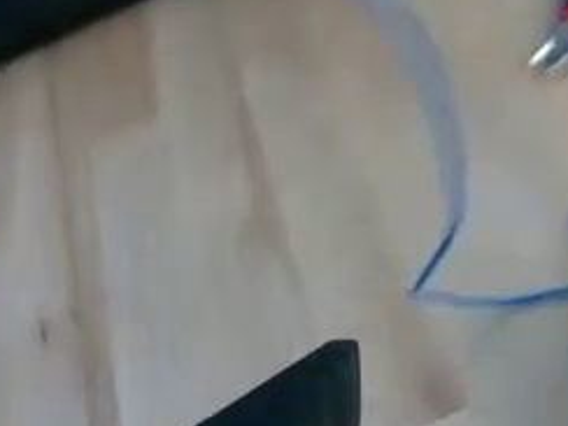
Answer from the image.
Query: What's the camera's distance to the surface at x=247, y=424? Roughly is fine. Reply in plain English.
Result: Somewhere near 8 cm.
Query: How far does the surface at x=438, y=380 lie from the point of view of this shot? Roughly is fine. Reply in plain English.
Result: Approximately 27 cm.
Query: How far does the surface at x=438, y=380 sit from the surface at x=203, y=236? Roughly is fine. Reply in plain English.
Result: Just about 14 cm.
